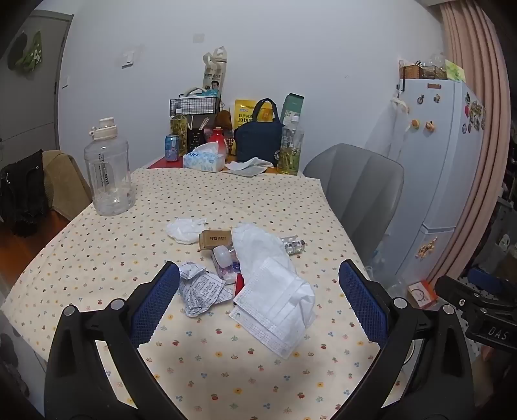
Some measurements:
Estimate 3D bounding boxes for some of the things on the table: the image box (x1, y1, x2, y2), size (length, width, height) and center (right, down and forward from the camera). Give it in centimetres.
1. crumpled white tissue: [230, 224, 315, 359], [16.6, 8.5, 7.2], [0.8, 9.8, 23.6] cm

